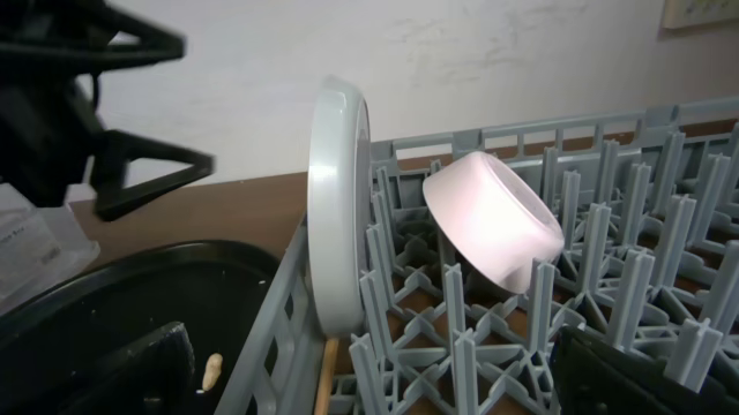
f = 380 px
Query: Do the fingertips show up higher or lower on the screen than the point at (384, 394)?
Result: higher
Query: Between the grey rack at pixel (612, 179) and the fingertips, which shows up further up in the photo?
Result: the grey rack at pixel (612, 179)
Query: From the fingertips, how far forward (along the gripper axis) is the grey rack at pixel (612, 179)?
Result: 28.4 centimeters
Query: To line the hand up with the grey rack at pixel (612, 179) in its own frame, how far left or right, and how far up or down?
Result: right: 24.7 centimeters, down: 6.0 centimeters
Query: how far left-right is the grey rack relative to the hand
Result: right: 24.7 centimeters
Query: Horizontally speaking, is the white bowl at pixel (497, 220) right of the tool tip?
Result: yep
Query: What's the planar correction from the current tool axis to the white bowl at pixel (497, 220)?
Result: right: 8.8 centimeters, down: 4.3 centimeters
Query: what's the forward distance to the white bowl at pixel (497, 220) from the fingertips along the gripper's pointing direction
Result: 15.7 centimeters
